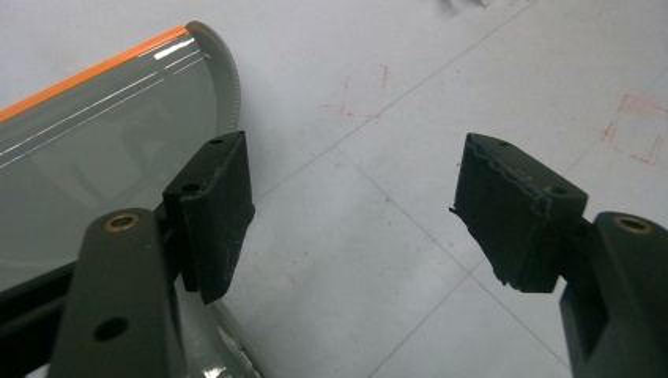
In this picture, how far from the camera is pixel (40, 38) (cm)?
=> 23.2
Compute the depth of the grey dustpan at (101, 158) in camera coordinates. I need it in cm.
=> 18.4
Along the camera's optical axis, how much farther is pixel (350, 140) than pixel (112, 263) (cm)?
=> 12.4
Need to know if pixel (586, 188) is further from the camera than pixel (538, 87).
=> No.
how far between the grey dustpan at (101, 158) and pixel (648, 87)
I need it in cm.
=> 31.6
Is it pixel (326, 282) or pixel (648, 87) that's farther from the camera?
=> pixel (648, 87)
